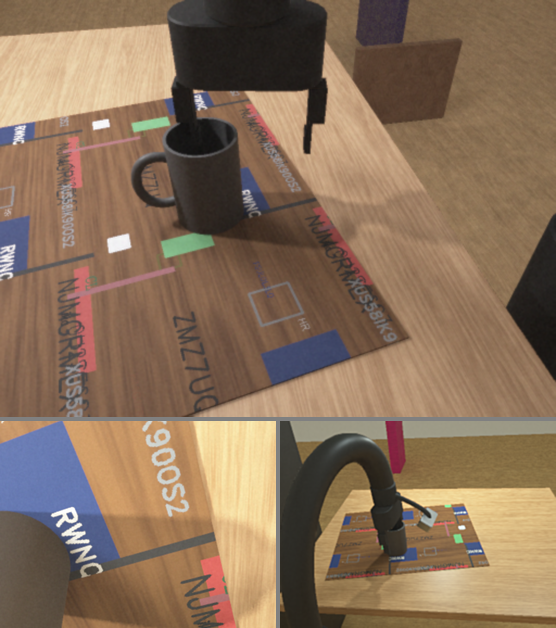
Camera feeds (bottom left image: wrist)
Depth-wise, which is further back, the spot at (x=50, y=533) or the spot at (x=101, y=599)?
spot at (x=101, y=599)
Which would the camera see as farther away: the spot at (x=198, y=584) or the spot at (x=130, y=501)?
spot at (x=198, y=584)
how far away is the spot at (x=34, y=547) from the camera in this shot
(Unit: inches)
6.0
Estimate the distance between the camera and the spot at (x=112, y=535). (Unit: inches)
7.0
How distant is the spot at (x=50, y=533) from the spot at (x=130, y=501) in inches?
1.8
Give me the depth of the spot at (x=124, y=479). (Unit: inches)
6.4
